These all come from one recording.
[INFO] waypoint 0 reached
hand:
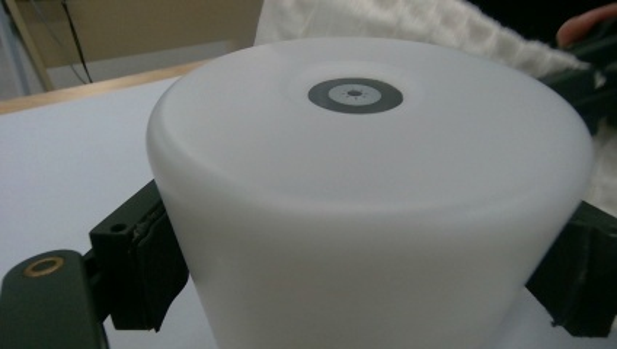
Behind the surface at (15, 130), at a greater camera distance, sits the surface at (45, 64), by ninety-nine centimetres.
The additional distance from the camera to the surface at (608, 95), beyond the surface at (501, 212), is six centimetres.
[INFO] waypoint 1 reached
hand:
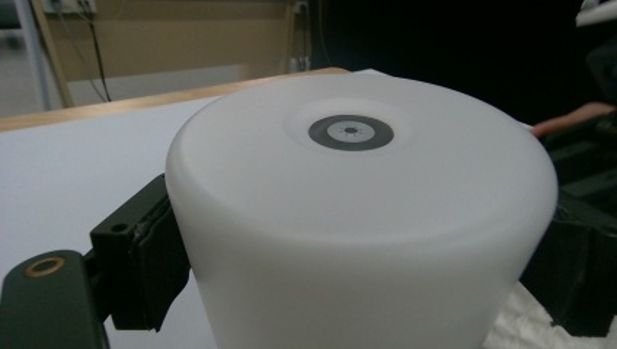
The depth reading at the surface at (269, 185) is six centimetres.
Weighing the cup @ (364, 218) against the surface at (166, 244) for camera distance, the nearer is the cup @ (364, 218).
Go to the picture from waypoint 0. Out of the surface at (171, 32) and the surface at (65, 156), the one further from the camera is the surface at (171, 32).
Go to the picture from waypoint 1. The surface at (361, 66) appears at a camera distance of one hundred thirty-seven centimetres.
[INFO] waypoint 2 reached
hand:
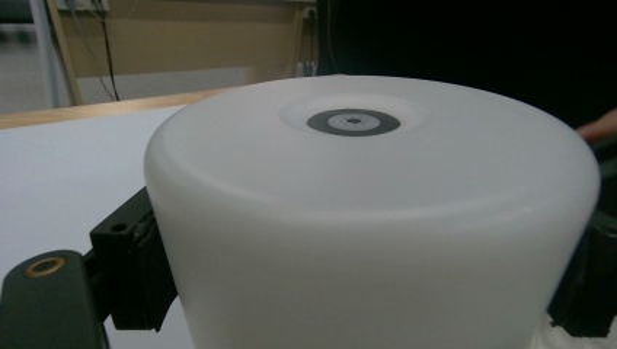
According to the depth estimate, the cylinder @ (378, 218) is five centimetres from the camera.
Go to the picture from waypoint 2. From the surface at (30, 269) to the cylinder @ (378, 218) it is seven centimetres.
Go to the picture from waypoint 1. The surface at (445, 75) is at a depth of one hundred six centimetres.
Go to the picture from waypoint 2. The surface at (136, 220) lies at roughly seven centimetres from the camera.
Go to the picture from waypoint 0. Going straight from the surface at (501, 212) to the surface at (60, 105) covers thirty-nine centimetres.
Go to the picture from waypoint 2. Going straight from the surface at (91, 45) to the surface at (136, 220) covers one hundred sixty-two centimetres.
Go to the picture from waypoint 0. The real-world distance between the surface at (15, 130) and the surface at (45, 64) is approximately one hundred thirty-three centimetres.
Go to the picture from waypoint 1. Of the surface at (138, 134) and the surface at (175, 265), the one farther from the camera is the surface at (138, 134).
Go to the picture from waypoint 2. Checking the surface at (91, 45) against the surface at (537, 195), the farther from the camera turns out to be the surface at (91, 45).
